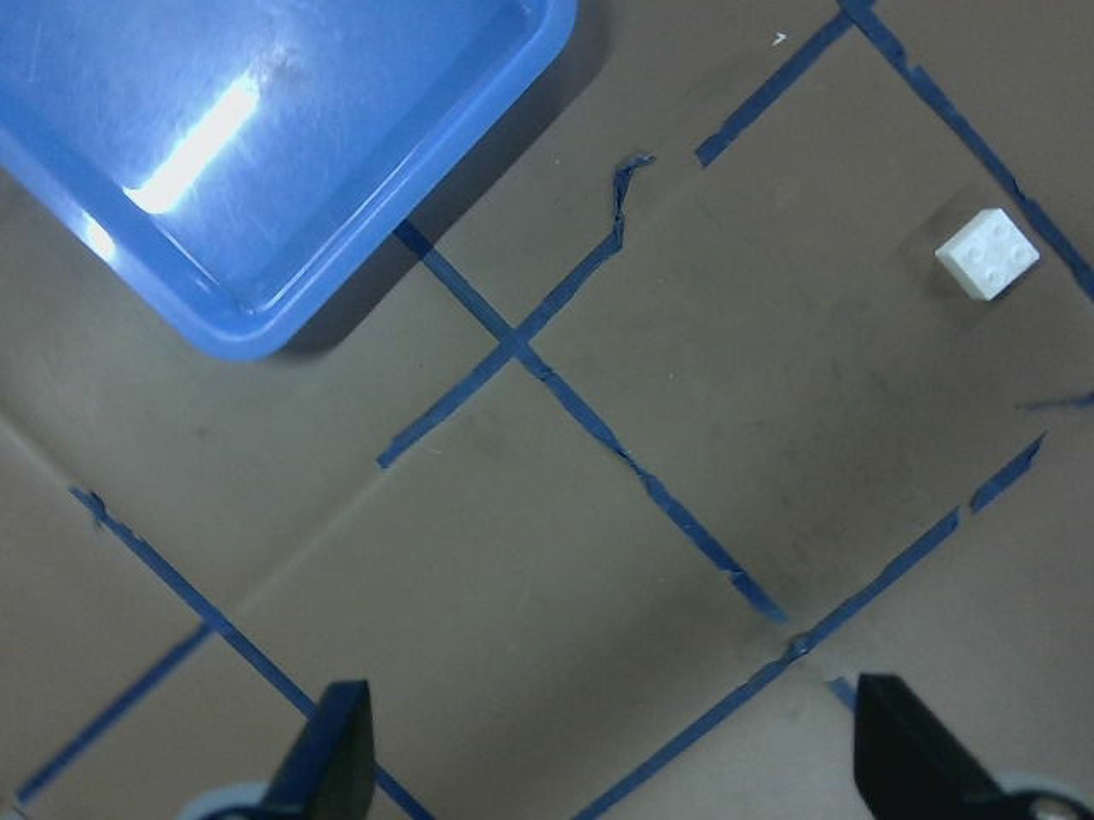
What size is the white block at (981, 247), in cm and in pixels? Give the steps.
Physical span ≈ 3.6 cm
Opposite edges: (963, 227), (1011, 282)
Span in the image = sqrt((1011 - 963)^2 + (282 - 227)^2) = 73 px
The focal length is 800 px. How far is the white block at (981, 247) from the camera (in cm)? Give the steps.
Distance = focal length * physical span / span in the image = 800 * 3.6 / 73 = 39.5 cm
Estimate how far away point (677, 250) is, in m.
0.413
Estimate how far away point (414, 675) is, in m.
0.465
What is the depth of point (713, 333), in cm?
42.1
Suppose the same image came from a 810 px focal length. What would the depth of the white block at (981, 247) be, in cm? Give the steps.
Distance = focal length * physical span / span in the image = 810 * 3.6 / 73 = 39.9 cm
